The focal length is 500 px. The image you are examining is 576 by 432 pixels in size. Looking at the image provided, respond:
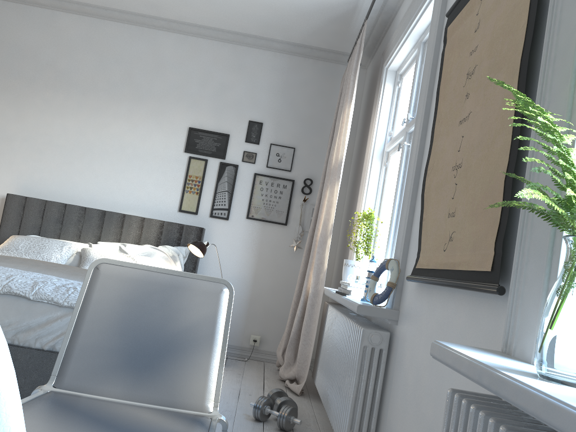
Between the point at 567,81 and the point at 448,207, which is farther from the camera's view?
the point at 448,207

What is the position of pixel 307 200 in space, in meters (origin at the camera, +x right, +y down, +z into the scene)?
(0.17, -0.22, 4.48)

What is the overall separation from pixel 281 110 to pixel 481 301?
11.2ft

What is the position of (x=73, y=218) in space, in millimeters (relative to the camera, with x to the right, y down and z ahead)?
(-1809, -56, 4205)

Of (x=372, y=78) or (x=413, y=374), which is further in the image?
(x=372, y=78)

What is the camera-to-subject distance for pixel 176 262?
4.04 meters

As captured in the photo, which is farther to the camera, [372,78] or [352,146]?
[352,146]

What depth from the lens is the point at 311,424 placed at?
282 centimetres

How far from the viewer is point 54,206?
4205 mm

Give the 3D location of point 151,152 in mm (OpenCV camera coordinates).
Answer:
(-1214, -645, 4440)

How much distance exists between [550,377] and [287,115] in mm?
3907

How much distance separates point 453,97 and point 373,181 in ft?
5.44

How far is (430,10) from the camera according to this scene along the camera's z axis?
2698 mm

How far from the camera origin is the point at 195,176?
4431 mm

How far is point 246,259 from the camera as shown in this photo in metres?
4.41

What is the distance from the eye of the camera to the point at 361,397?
85.3 inches

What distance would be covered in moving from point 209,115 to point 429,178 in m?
2.95

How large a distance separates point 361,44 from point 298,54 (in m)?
1.15

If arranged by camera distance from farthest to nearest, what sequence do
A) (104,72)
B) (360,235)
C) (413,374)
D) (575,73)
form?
(104,72) → (360,235) → (413,374) → (575,73)

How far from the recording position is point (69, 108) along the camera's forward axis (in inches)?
174

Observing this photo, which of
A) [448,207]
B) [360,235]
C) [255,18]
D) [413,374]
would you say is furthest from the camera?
[255,18]

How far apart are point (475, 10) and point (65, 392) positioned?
5.83ft

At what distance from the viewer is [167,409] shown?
132 centimetres
